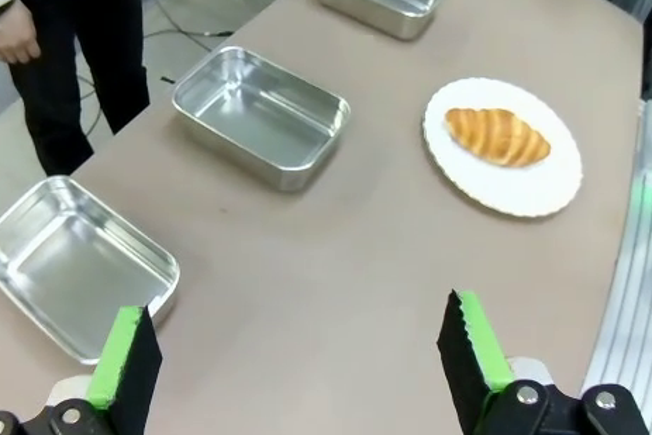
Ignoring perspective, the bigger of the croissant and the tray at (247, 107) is the tray.
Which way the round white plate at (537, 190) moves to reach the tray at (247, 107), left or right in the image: left.
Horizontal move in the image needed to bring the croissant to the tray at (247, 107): left.
